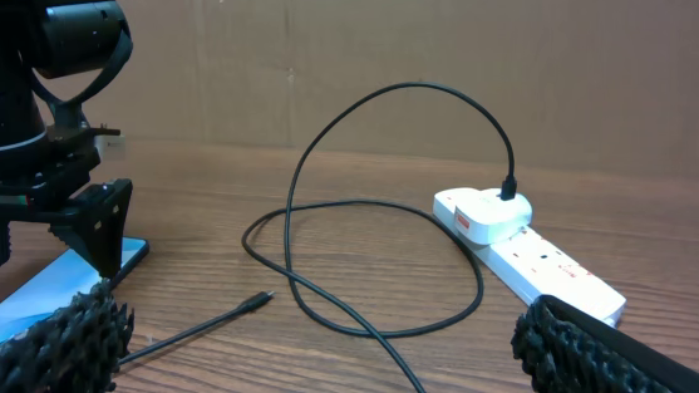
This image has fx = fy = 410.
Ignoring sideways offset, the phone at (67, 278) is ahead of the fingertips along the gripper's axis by 21.5 cm.
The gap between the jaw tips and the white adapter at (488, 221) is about 30.9 cm.
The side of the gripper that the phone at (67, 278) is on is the left.
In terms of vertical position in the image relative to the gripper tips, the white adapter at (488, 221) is further up.
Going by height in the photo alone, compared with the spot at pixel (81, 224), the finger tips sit lower.
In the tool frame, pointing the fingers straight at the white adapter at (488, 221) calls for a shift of 14.0 cm to the right and 12.8 cm down.
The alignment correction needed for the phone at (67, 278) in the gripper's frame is 24.1 cm to the left and 17.2 cm down.
